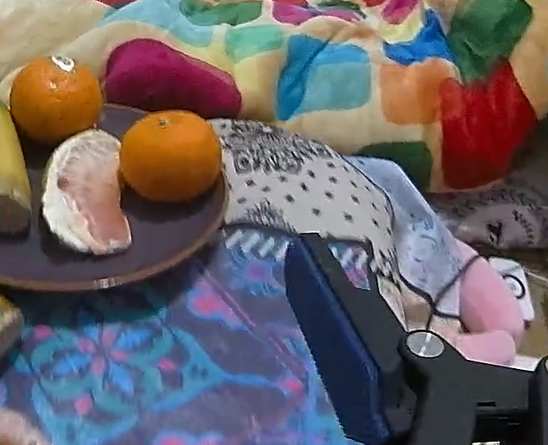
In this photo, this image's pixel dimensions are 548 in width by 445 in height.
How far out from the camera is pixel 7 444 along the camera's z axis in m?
0.165

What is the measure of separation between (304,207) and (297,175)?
0.100 ft

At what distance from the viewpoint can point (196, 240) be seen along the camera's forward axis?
0.898 ft

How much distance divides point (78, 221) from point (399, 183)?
35.2 centimetres

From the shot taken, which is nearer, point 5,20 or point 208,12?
point 5,20

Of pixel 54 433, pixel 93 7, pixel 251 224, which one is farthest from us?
pixel 93 7

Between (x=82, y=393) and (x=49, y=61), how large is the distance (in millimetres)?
226

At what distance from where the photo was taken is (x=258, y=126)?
1.319 ft

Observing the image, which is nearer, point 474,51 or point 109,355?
point 109,355

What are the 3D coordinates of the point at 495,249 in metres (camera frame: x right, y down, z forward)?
(0.302, 0.049, 0.646)

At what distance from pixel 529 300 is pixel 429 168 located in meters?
0.219

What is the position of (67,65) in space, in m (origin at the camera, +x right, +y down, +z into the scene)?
(-0.139, -0.106, 0.315)

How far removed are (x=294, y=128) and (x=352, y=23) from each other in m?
0.229

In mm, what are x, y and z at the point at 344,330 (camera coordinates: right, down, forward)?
(14, 20, 93)

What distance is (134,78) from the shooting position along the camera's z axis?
1.649ft

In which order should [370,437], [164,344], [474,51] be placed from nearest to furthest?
[370,437] < [164,344] < [474,51]

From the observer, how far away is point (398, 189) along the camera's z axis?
0.524m

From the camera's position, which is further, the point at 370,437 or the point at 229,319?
the point at 229,319

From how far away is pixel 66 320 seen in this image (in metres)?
0.239

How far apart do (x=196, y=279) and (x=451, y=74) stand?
503 mm

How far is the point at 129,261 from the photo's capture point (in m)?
0.265

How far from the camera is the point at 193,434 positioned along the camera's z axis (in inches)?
8.45

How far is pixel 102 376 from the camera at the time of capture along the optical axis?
22.4 centimetres
